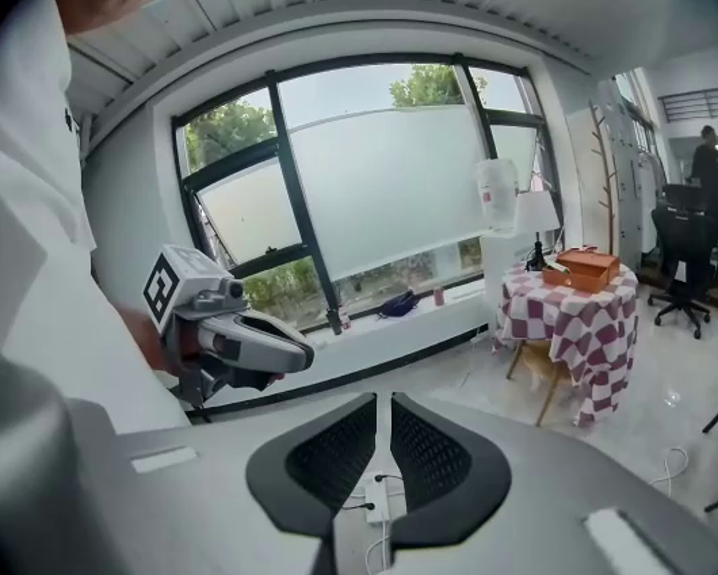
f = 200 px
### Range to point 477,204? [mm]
1553 millimeters.

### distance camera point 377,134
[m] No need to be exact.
1.39 meters.

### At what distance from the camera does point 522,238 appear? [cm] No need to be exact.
100 centimeters.

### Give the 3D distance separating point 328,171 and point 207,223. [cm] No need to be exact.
107 centimeters.

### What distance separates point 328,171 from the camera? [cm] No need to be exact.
143 centimeters.

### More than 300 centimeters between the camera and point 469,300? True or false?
False.

